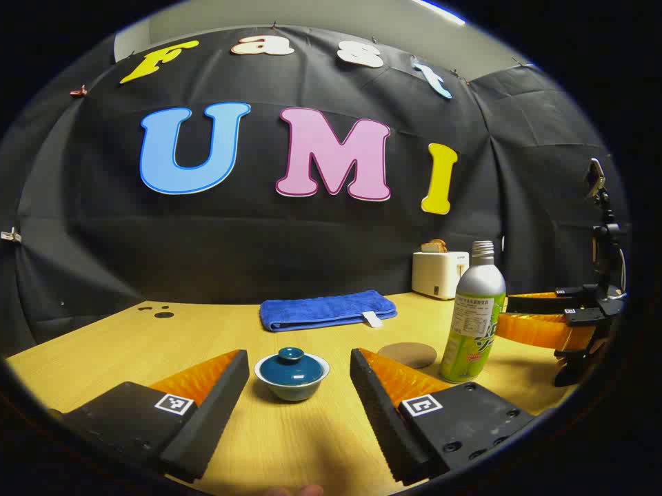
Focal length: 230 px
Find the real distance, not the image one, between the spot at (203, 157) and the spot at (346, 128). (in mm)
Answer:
437 mm or so.
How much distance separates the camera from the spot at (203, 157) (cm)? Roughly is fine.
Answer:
Estimated at 46 cm.
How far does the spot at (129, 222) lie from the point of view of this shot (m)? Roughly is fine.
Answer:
Roughly 0.40 m from the viewpoint.
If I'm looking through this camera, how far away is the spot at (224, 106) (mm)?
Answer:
452 mm.
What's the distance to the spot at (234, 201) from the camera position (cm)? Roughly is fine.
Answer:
Estimated at 51 cm.
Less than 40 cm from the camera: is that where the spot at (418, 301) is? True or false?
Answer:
false
